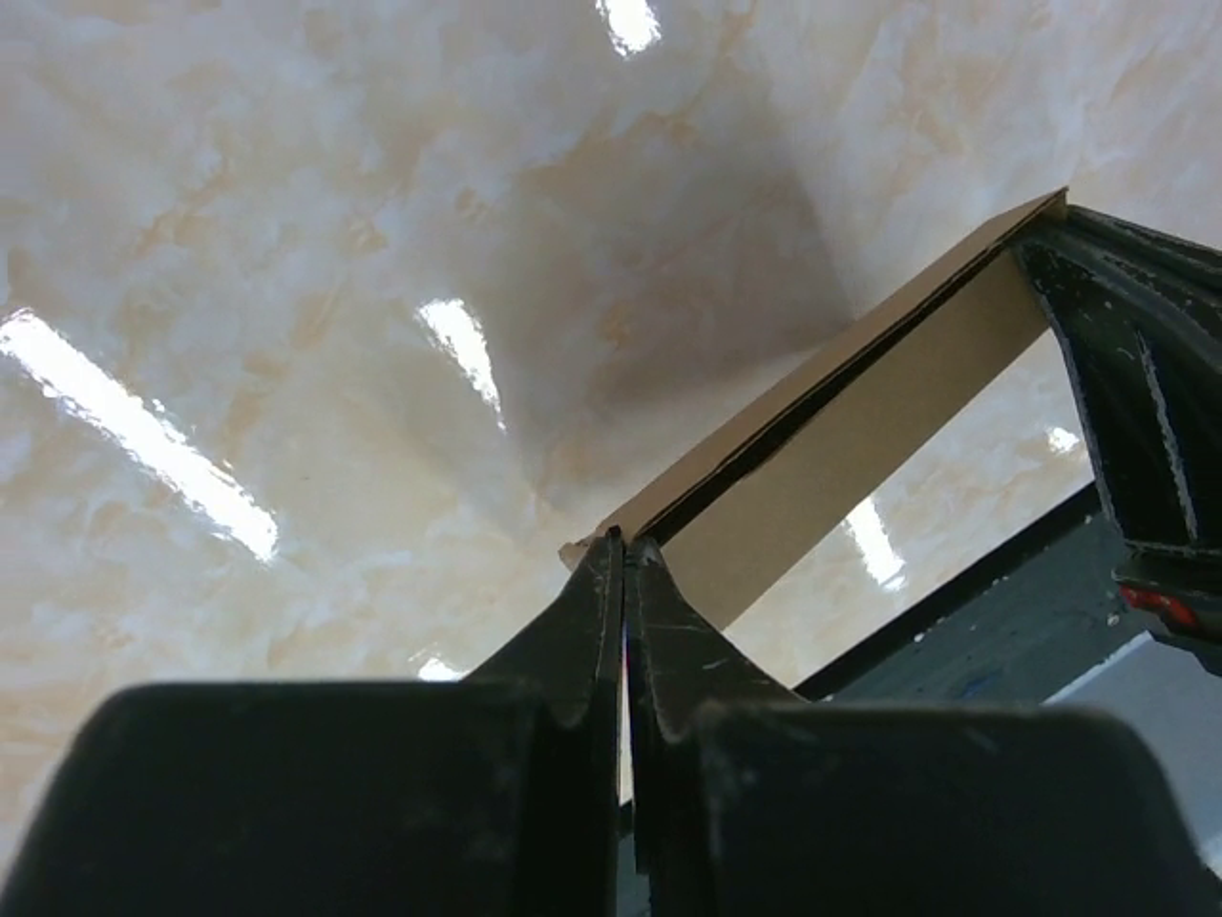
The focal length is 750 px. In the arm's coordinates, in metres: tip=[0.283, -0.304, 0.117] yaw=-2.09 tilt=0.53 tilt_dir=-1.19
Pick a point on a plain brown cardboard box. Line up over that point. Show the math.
Plain brown cardboard box: at (774, 478)
Going straight down, the gripper lands at: (518, 386)
Error right in the picture ≈ 0.035 m
Error up in the picture ≈ 0.009 m (measured in the arm's xy plane; from this camera angle, the point appears below the landing spot)
Picture right, in the arm's axes = (cos(yaw), sin(yaw)) = (cos(-2.09), sin(-2.09)) = (-0.496, -0.868)
Picture up, in the arm's axes = (-sin(yaw), cos(yaw)) = (0.868, -0.496)
Move = error right · picture right + error up · picture up = 0.035 · (-0.496, -0.868) + 0.009 · (0.868, -0.496) = (-0.010, -0.035) m
Goal = tip + move = (0.283, -0.304) + (-0.010, -0.035) = (0.273, -0.339) m
Length of the move = √((-0.010)² + (-0.035)²) = 0.036 m
Lined up before moving (within 0.02 m)? 0.036 ≥ 0.02, so no
